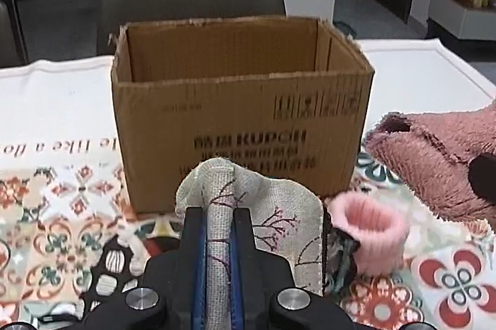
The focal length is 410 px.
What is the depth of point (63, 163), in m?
0.478
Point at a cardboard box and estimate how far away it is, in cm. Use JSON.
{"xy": [271, 94], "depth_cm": 34.1}
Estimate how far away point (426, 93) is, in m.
0.607
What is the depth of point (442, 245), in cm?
36.1
